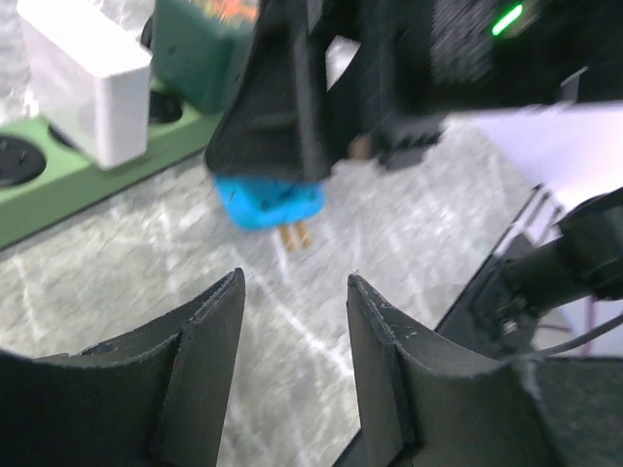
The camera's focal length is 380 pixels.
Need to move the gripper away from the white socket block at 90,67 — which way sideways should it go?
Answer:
Right.
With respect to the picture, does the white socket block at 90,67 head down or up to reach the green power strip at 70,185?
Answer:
Down.
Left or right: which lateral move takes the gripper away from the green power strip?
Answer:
Right.
